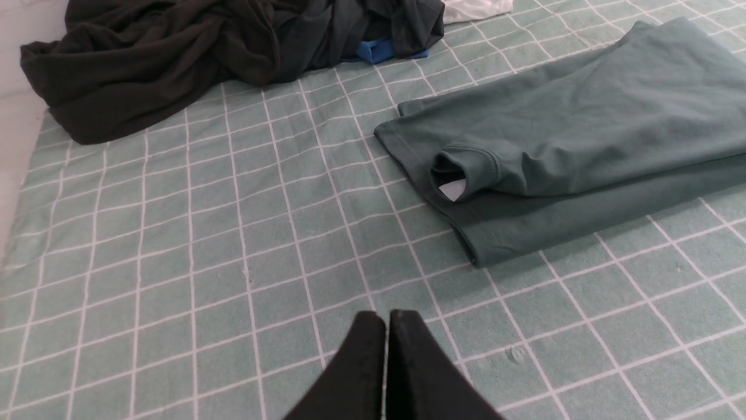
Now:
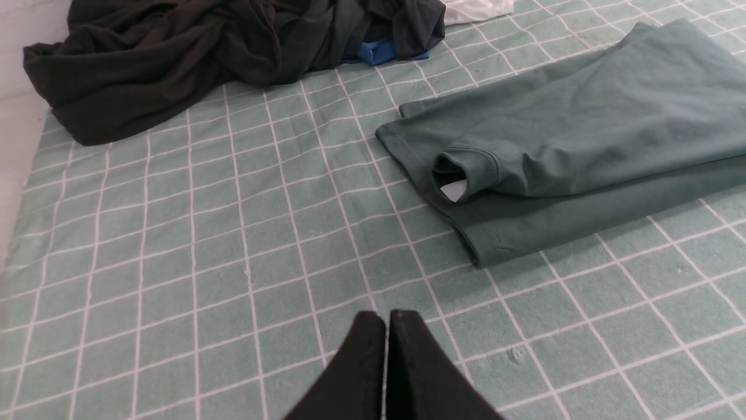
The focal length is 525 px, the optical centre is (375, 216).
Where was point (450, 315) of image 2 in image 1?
[449, 315]
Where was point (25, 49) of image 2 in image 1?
[23, 47]
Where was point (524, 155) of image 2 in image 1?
[524, 154]
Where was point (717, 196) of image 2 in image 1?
[716, 196]
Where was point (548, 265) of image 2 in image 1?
[547, 264]
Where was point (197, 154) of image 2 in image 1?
[195, 153]
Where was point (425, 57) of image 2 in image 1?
[424, 56]
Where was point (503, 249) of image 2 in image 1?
[502, 248]
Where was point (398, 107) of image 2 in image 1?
[397, 106]
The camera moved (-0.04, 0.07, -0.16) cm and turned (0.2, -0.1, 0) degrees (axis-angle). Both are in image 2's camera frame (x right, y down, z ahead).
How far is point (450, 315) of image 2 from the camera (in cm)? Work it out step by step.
Match in image 1: (449, 315)
Lens distortion: small
With the camera's turn undone = (449, 315) rotated by (-0.2, 0.1, 0) degrees = (450, 317)
Shift in y = 317 - 315 = 2 px, too small to triangulate
Estimated depth ≈ 39.8 cm
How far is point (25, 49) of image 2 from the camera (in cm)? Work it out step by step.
Match in image 1: (23, 47)
Lens distortion: small
With the camera's turn undone = (23, 47) rotated by (-0.2, 0.1, 0) degrees = (25, 49)
Shift in x = 25 - 25 = 0 px, too small to triangulate
Estimated depth ≈ 63.2 cm
